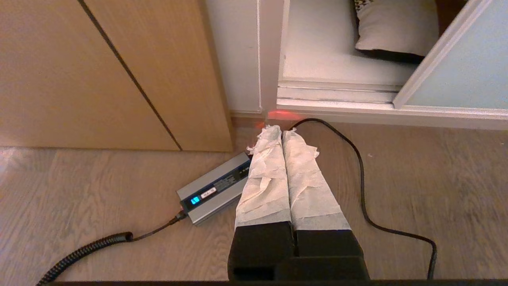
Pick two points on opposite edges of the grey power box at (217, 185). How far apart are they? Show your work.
True size ≈ 10.5 cm
Edges: (209, 171), (228, 204)
Size in pixels = √((228 − 209)² + (204 − 171)²) = 38 px
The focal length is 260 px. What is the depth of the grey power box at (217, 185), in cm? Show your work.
Distance from the camera = focal length × true size ÷ size in pixels = 260 × 10.5 ÷ 38 = 71.8 cm
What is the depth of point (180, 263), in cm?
66.5
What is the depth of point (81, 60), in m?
0.450
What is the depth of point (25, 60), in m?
0.456
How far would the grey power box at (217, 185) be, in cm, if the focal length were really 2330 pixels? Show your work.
Distance from the camera = focal length × true size ÷ size in pixels = 2330 × 10.5 ÷ 38 = 643.8 cm
